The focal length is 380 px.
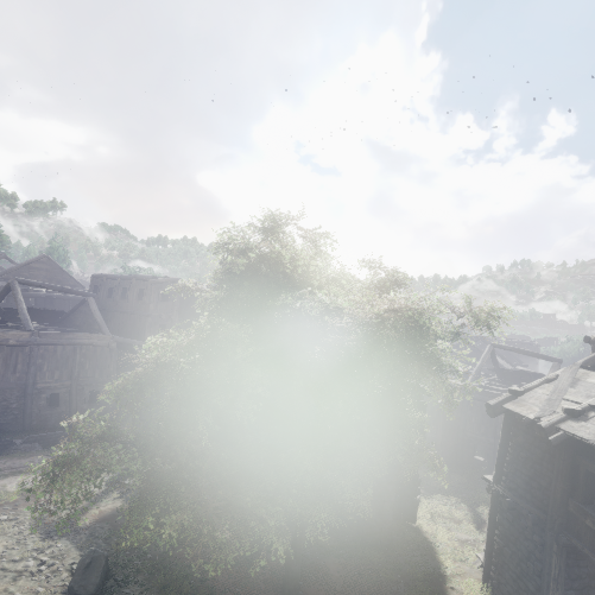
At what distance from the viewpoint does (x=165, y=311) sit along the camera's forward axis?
104ft

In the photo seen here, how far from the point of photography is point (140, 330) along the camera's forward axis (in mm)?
30803

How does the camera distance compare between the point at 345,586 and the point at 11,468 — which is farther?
the point at 11,468

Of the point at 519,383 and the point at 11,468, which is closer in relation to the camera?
the point at 11,468

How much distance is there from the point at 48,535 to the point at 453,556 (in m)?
14.9

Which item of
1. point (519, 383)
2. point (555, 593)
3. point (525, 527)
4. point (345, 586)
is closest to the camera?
point (555, 593)

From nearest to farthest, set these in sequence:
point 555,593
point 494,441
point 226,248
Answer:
point 226,248
point 555,593
point 494,441

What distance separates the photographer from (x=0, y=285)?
3644cm

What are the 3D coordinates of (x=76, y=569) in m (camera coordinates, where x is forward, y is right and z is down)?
(11.17, -6.11, 7.62)

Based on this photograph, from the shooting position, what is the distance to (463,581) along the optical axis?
13.4 meters

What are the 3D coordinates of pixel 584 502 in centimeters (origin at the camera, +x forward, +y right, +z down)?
(950, 767, 548)

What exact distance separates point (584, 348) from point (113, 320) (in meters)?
70.0

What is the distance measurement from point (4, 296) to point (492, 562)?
32.4 metres

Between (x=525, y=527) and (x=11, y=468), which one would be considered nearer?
(x=525, y=527)

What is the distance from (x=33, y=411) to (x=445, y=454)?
27.0 m

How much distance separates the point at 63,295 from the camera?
40.9 meters

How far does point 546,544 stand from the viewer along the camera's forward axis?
10117mm

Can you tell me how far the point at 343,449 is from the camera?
9.05 metres

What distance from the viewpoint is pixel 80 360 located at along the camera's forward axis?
26.2 metres

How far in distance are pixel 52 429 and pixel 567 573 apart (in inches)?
1053

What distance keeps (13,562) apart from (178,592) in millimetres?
4956

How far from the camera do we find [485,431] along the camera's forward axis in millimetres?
25135

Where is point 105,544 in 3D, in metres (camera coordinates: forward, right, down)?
(13.27, -6.36, 8.27)
